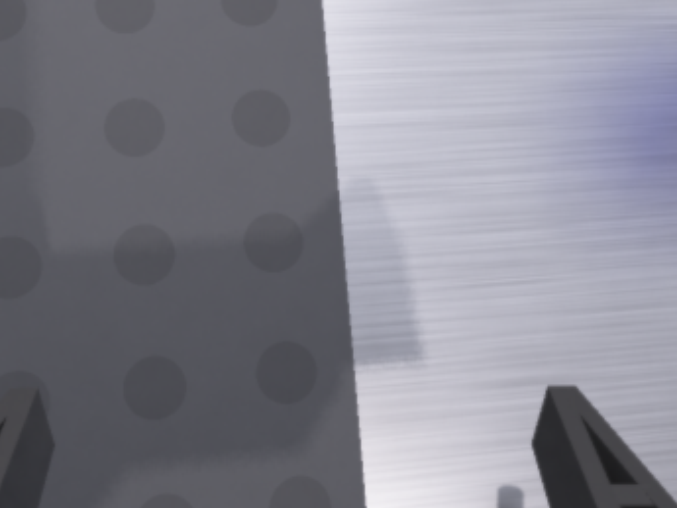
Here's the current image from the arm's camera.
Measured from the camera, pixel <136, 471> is 20.2 centimetres away.
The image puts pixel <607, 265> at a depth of 23.0 centimetres.
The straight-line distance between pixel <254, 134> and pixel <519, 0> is 9.2 centimetres.
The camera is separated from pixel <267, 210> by 21.2 centimetres.
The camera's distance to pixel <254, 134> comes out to 21.3 centimetres.
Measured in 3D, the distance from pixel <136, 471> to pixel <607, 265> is 14.6 centimetres.
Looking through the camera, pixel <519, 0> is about 23.0 centimetres away.
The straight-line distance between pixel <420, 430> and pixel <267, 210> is 7.5 centimetres.
